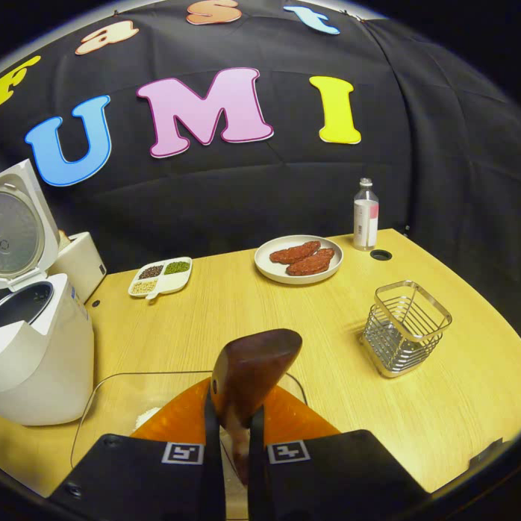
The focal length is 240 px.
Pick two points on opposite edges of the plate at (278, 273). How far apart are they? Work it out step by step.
Physical size ~ 20.4 cm
Opposite edges: (254, 260), (341, 260)
Apparent size = 341 - 254 = 87 px
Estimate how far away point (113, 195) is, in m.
0.625
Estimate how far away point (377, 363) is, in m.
0.255
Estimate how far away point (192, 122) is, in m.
0.534
